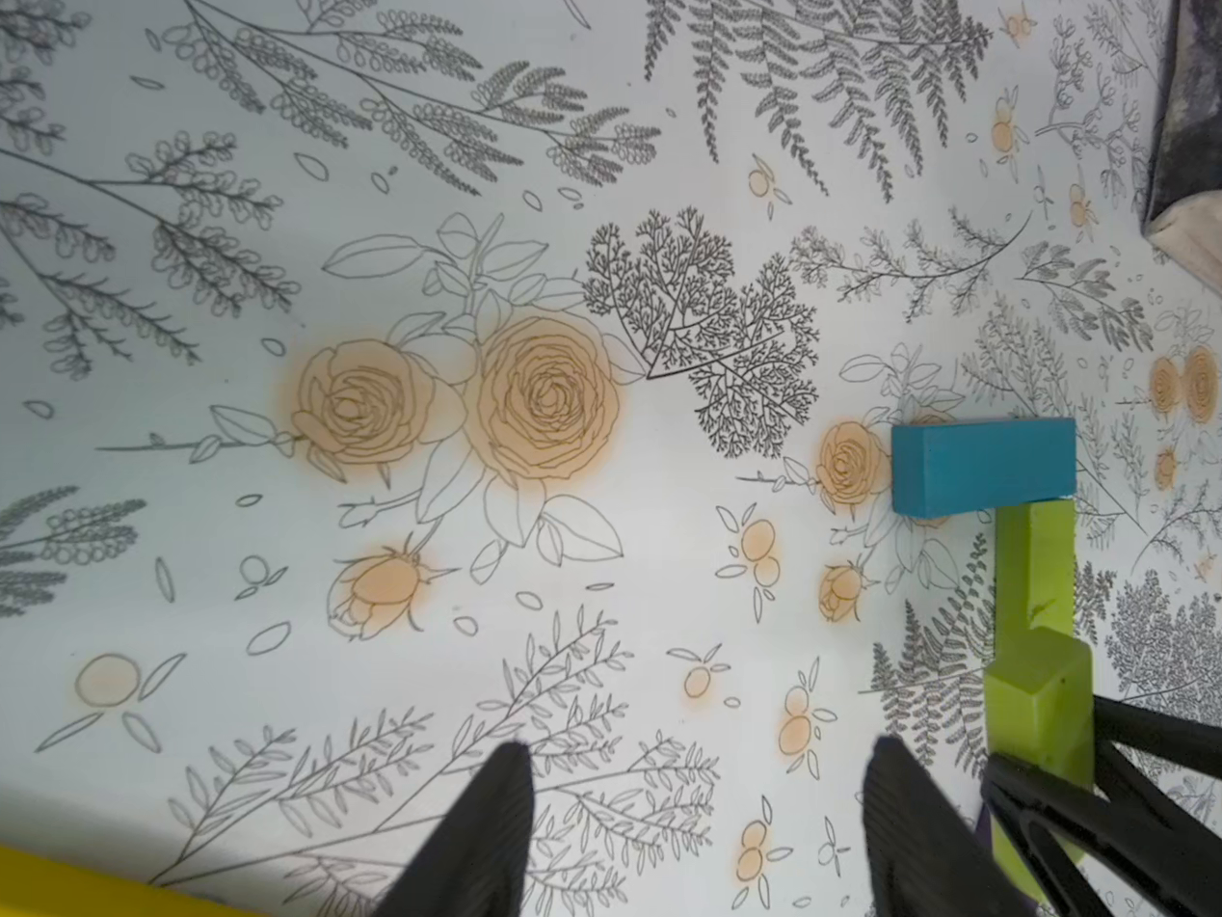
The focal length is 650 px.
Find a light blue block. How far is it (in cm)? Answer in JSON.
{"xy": [965, 468], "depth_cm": 22.5}
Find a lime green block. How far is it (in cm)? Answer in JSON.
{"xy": [1036, 552], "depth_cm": 24.6}
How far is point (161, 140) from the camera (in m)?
0.125
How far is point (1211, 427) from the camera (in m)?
0.353
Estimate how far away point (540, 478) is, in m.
0.164
